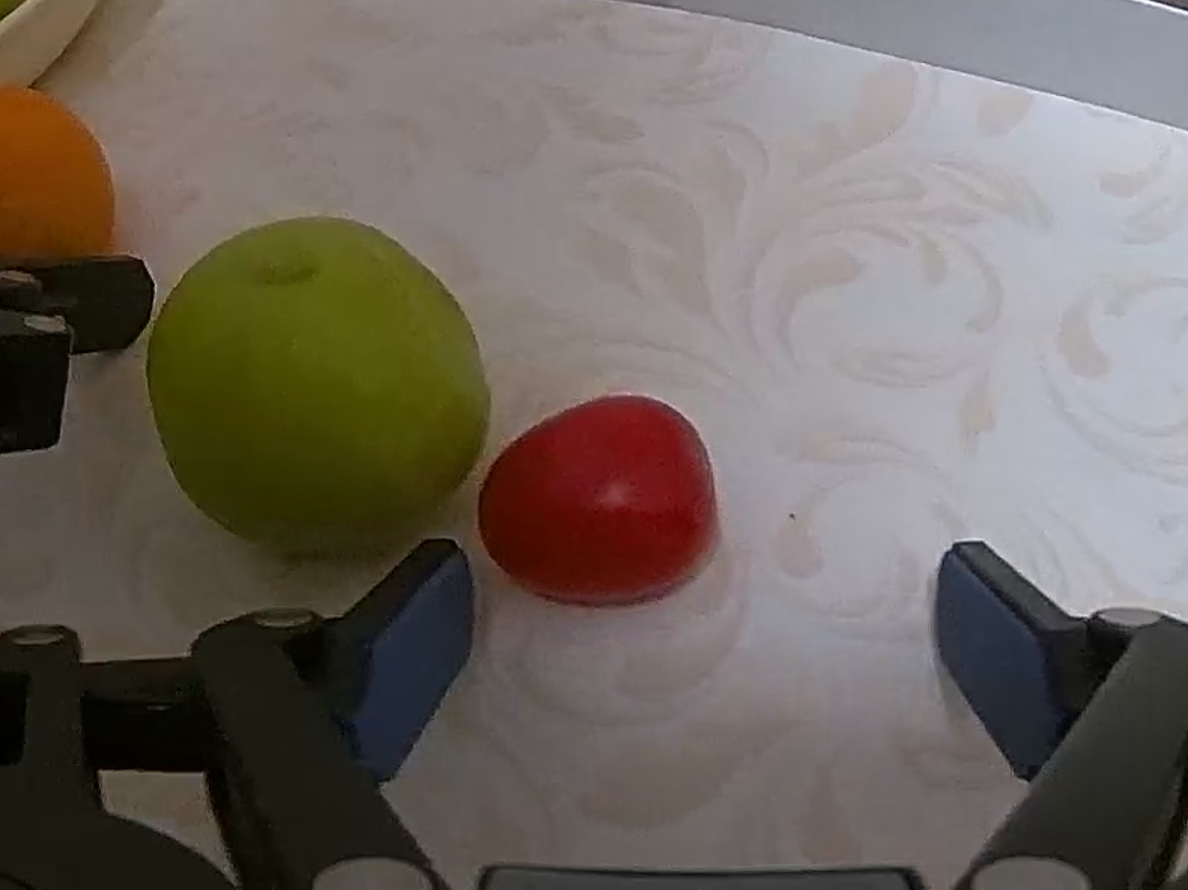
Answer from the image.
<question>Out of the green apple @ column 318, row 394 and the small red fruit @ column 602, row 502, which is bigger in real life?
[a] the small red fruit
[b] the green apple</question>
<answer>[b] the green apple</answer>
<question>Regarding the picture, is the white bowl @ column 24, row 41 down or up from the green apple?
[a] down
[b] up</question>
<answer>[b] up</answer>
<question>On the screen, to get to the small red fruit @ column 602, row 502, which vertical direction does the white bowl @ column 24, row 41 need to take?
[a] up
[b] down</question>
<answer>[b] down</answer>
